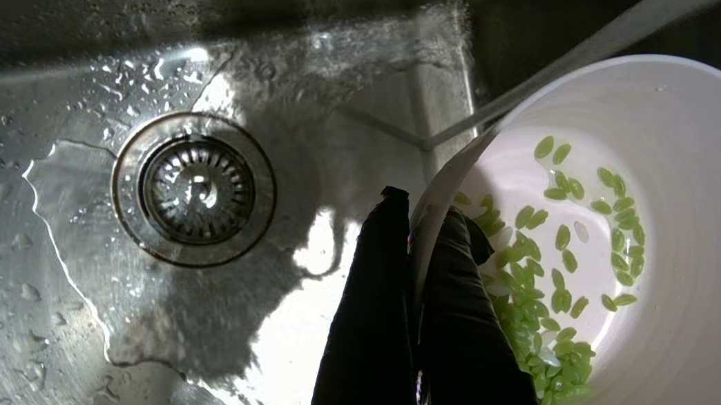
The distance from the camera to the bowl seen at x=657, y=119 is 0.139 metres.
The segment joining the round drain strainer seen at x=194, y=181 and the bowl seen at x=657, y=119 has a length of 0.283 metres.
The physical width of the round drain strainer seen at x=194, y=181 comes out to 0.111 metres.
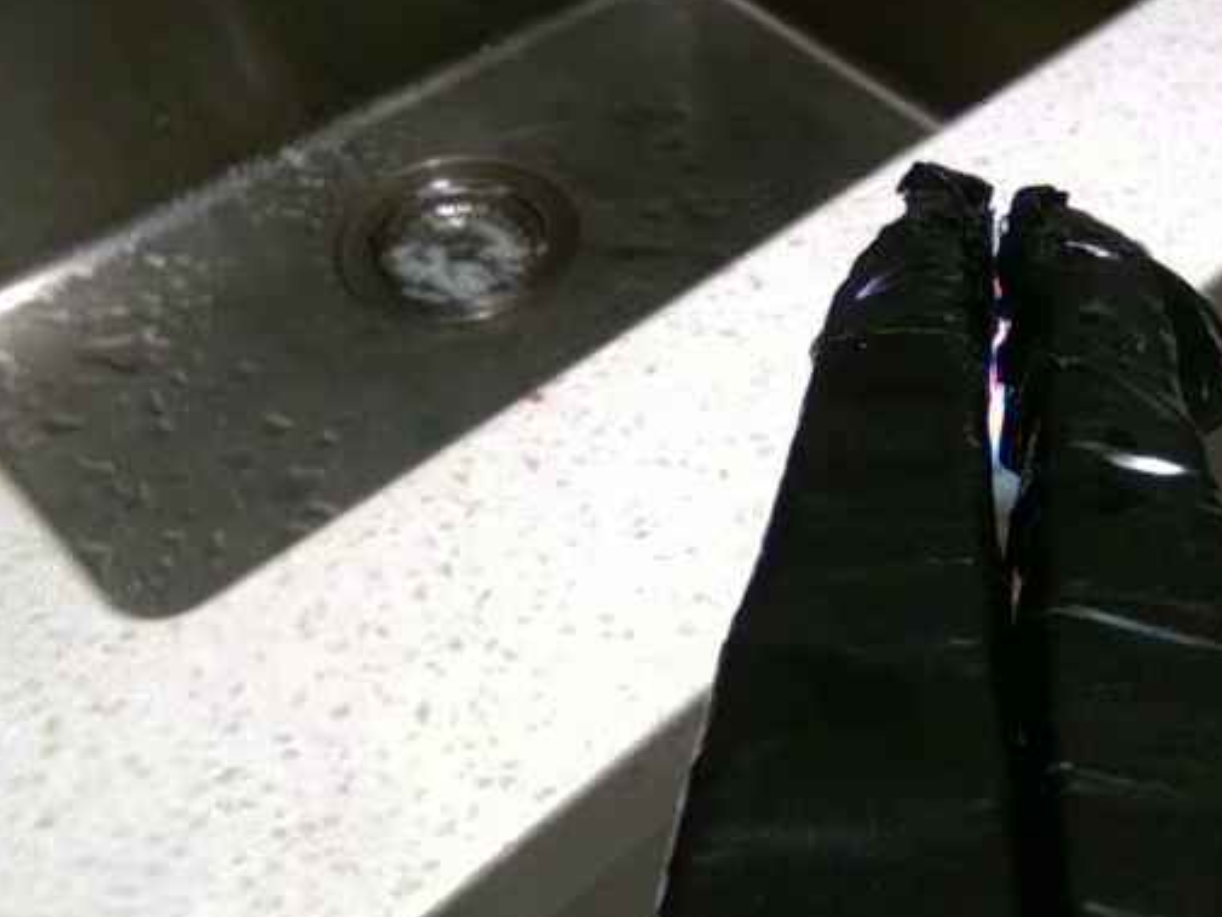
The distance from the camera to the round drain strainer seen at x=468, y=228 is 0.770 metres.
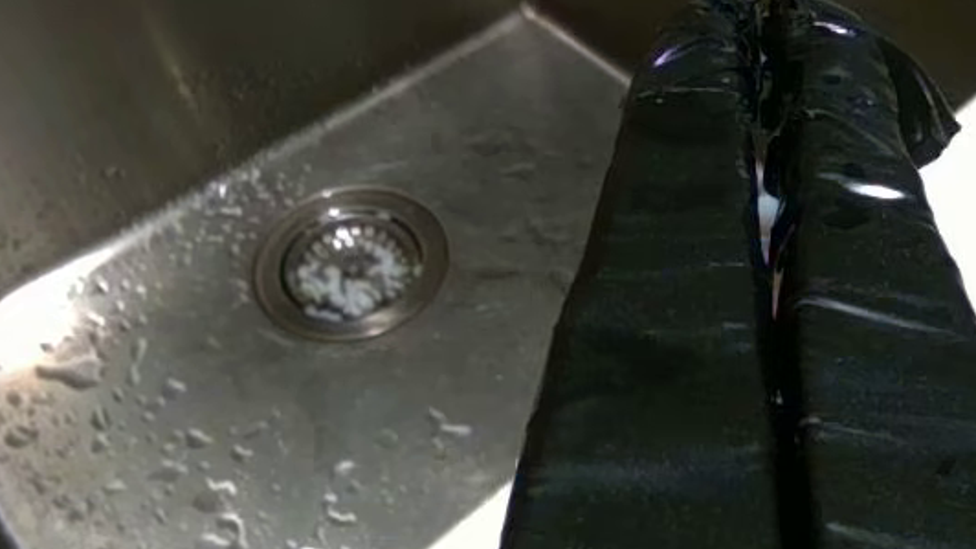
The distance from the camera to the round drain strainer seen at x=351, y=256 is 0.720 metres.
